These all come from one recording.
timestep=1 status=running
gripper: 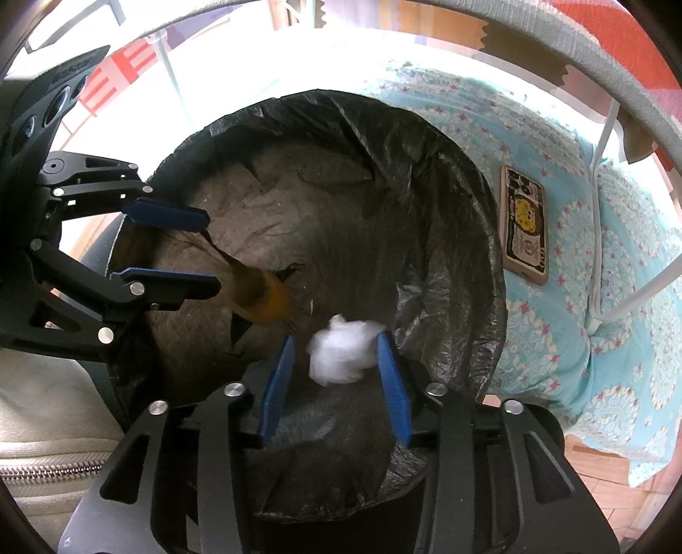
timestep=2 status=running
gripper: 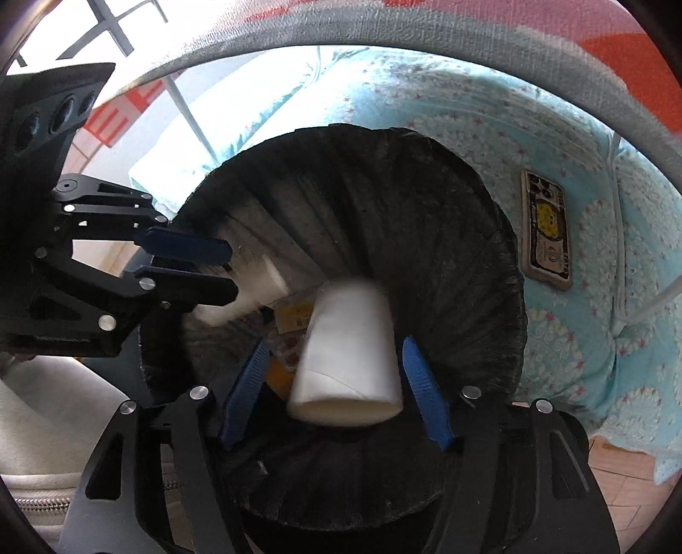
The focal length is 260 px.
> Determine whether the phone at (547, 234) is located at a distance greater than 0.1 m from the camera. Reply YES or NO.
YES
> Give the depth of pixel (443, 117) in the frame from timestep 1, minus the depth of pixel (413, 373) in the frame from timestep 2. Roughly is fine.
0.22 m
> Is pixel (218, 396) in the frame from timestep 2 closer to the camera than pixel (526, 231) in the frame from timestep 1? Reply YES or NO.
YES
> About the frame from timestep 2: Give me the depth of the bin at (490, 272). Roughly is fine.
0.10 m
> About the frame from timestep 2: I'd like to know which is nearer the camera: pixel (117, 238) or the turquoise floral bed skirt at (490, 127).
pixel (117, 238)
